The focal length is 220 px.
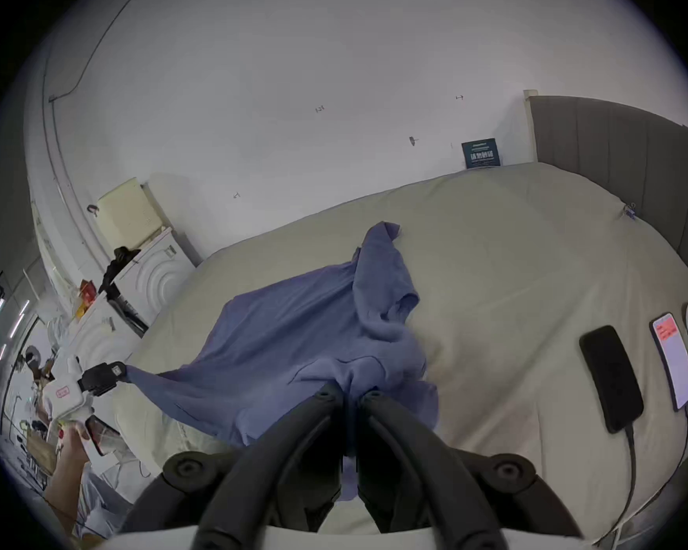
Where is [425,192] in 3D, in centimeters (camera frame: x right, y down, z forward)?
(29.3, -30.3, 74.2)

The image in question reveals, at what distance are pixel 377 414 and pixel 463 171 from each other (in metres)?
1.00

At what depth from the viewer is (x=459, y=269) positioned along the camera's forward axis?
0.39m

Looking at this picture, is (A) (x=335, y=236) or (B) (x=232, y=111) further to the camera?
(B) (x=232, y=111)

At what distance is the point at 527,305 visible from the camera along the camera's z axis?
0.858 feet

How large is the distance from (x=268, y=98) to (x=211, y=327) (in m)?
1.00

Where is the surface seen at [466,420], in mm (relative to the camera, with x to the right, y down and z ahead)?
(141, 169, 196)

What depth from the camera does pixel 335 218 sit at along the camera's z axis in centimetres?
88.0

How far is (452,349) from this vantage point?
276 millimetres

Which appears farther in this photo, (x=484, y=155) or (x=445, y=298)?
(x=484, y=155)

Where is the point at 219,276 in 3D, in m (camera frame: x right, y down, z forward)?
(-0.575, 0.001, 0.931)

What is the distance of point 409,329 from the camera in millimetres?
333

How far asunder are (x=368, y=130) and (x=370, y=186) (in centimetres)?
26.8

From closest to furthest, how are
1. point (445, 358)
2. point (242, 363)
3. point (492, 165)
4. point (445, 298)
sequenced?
point (445, 358) → point (445, 298) → point (242, 363) → point (492, 165)

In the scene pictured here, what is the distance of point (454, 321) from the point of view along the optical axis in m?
0.31

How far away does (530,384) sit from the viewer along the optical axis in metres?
0.18

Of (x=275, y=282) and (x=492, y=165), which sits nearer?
(x=275, y=282)

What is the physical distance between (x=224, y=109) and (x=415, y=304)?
49.30 inches

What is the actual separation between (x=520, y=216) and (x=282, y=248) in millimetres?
795

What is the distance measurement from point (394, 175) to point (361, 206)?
0.25 m

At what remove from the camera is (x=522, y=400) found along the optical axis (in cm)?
17.6

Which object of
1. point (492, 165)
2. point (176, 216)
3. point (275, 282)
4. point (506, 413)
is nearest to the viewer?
point (506, 413)

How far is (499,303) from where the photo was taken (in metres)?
0.29
